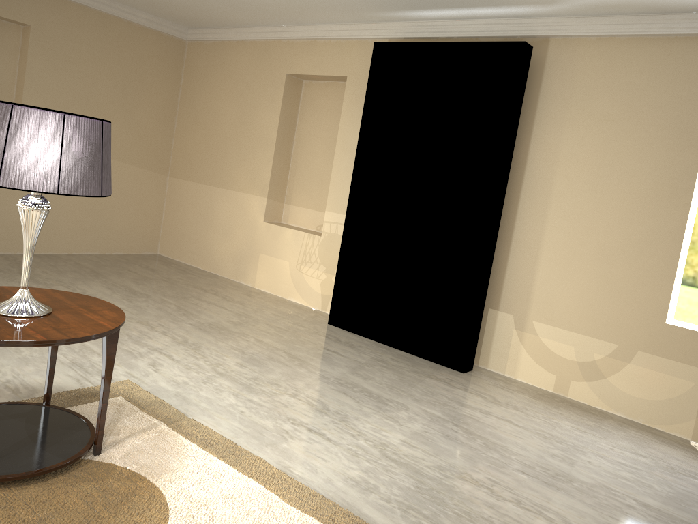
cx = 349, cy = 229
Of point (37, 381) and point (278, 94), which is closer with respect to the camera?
point (37, 381)

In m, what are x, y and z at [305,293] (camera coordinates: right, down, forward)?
(-0.37, 0.54, 5.13)

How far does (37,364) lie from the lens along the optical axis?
2.92 m

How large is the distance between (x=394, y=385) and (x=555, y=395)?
109 cm

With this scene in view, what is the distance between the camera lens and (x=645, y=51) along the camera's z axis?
11.7 ft

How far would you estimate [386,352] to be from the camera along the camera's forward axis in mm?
4123

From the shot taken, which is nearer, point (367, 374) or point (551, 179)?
point (367, 374)

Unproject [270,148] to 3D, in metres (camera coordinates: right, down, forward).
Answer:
(-0.70, -0.73, 5.45)

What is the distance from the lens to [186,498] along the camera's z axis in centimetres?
198

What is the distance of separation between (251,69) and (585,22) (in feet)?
9.99

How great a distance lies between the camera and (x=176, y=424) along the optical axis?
2.50m

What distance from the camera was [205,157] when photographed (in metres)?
5.99

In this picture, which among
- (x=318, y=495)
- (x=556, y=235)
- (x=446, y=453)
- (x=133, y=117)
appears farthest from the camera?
(x=133, y=117)

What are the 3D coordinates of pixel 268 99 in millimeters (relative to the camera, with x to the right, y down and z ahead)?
(-734, -1183, 5482)

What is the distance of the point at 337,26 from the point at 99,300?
3.38 m

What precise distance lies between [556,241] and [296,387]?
190cm

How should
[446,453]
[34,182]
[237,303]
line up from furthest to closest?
[237,303] > [446,453] > [34,182]

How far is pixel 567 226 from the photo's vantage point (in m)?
3.82

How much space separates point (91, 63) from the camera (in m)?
5.49

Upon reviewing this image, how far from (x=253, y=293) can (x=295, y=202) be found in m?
0.92

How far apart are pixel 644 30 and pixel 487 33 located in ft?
3.31

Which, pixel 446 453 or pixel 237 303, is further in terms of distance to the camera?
pixel 237 303

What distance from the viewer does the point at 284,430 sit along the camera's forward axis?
2.64m
